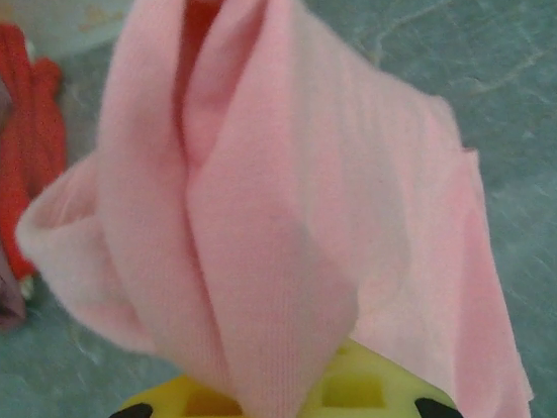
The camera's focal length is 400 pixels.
| pixel (x=87, y=148) depth (from camera) | 29.1 cm |
| pixel (x=91, y=367) z distance from camera | 25.1 cm |
| pixel (x=38, y=194) depth | 26.3 cm |
| larger camera distance pixel (x=461, y=32) or pixel (x=527, y=331) | pixel (x=461, y=32) |
